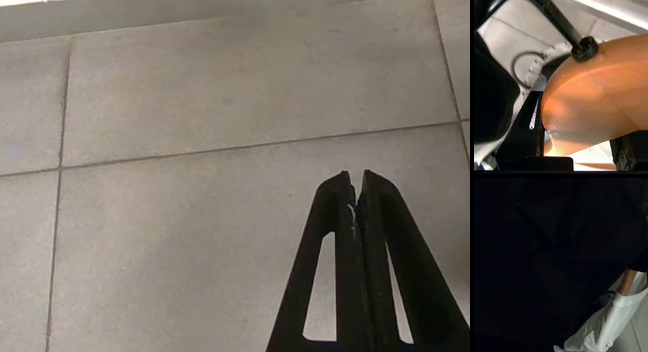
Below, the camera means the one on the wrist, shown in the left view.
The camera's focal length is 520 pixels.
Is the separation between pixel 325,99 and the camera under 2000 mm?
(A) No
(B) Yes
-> B
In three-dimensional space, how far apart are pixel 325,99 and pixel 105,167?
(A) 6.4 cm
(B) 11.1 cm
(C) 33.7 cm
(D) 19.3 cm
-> C
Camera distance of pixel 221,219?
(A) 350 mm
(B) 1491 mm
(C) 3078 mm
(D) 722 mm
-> D
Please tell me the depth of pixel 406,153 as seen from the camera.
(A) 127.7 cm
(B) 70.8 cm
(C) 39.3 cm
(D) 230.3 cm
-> B
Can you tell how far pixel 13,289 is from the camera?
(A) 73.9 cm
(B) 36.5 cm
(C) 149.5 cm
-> A
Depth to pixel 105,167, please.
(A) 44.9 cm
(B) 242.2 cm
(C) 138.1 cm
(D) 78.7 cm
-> D
